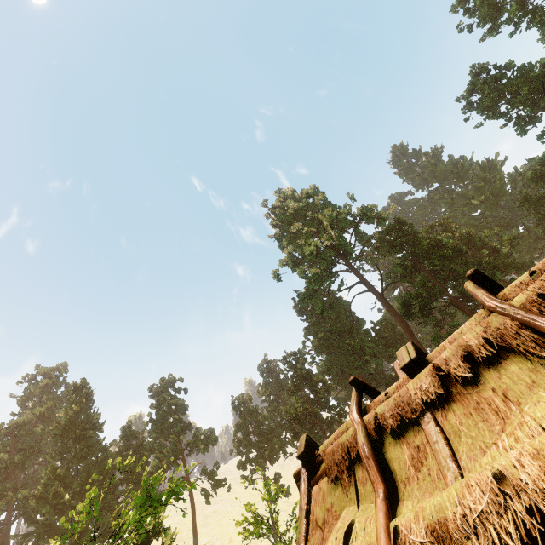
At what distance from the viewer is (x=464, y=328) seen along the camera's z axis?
294 cm

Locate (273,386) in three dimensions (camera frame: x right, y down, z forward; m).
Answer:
(0.24, 21.50, 51.53)

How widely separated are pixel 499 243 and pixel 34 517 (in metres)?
63.1

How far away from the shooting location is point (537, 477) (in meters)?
1.61

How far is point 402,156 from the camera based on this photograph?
78438 millimetres

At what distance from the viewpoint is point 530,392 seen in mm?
2090

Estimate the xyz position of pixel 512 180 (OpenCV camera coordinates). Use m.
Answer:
(46.68, -17.83, 53.06)

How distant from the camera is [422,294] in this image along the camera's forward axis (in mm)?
29266

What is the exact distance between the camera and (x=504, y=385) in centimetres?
229

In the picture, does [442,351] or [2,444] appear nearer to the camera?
[442,351]

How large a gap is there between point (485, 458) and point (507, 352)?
932 mm

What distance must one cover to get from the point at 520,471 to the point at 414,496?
3.25 feet

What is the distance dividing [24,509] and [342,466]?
48.1 meters

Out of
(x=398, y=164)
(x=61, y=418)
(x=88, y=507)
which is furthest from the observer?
(x=398, y=164)

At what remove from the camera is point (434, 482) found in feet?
7.40

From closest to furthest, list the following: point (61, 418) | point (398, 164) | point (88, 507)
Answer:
point (88, 507) → point (61, 418) → point (398, 164)

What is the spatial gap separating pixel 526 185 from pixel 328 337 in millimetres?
43638

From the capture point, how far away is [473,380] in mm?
2535

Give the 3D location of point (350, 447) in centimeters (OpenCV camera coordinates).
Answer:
(93, 208, 325)

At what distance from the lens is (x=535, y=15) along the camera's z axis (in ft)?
91.7

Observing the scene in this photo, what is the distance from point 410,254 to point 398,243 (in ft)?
6.09

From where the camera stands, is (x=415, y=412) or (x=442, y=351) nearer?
(x=415, y=412)

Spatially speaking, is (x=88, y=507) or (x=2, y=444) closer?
(x=88, y=507)
